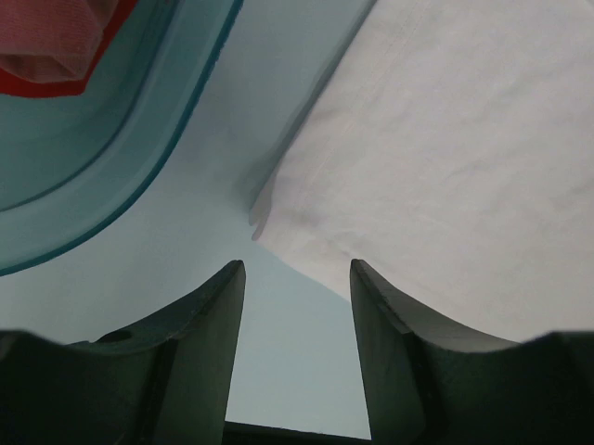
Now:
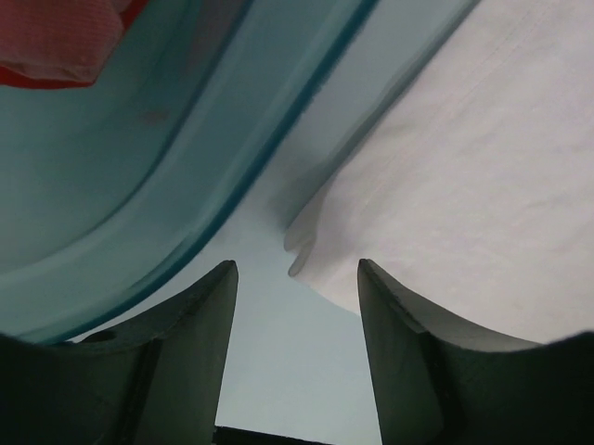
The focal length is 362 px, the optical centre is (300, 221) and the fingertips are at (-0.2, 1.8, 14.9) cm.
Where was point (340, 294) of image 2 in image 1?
[301, 262]
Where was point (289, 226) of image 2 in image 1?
[252, 207]
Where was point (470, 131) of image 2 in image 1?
[387, 112]
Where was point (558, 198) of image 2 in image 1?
[475, 165]
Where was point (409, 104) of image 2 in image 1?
[333, 92]
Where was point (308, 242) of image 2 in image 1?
[266, 213]
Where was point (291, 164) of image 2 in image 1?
[248, 150]
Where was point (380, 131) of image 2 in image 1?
[314, 116]
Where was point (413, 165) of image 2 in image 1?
[346, 144]
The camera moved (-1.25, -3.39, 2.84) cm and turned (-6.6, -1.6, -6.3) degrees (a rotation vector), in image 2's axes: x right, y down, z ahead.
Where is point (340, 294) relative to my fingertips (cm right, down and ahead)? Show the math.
Match in image 1: (301, 262)
Lens distortion: small
Without the rotation = (301, 262) rotated by (6.6, 1.6, 6.3) degrees = (309, 221)
Parallax in y = 221 - 294 = -73 px
Pixels from centre = 221 - 221 = 0 px
Depth = (focal length * move down - pixels from centre * move ahead) / parallax = (362 * (-3.39) - 0 * 2.84) / (-73) = (-1227.18 - 0) / (-73) = -1227.18 / (-73) = 16.8 cm
Right of the camera = (x - centre x) * depth / focal length = (340 - 300) * 16.8 / 362 = 1.9 cm
Down from the camera = (y - centre y) * depth / focal length = (294 - 221) * 16.8 / 362 = 3.4 cm
From the fingertips = (right, down, depth) - fingertips = (1.9, 3.4, 16.8) - (-0.2, 1.8, 14.9) = (2.1, 1.6, 1.9) cm
If I closed now, would that point be between the fingertips? no
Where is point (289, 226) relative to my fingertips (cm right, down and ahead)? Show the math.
Match in image 1: (252, 207)
Lens distortion: small
Without the rotation = (252, 207) rotated by (6.6, 1.6, 6.3) degrees = (266, 160)
Parallax in y = 160 - 226 = -66 px
Pixels from centre = 160 - 221 = -61 px
Depth = (focal length * move down - pixels from centre * move ahead) / parallax = (362 * (-3.39) - (-61) * 2.84) / (-66) = (-1227.18 - (-173.24)) / (-66) = -1053.94 / (-66) = 16.0 cm
Right of the camera = (x - centre x) * depth / focal length = (289 - 300) * 16.0 / 362 = -0.5 cm
Down from the camera = (y - centre y) * depth / focal length = (226 - 221) * 16.0 / 362 = 0.2 cm
From the fingertips = (right, down, depth) - fingertips = (-0.5, 0.2, 16.0) - (-0.2, 1.8, 14.9) = (-0.3, -1.6, 1.1) cm
If I closed now, would that point be between the fingertips? no
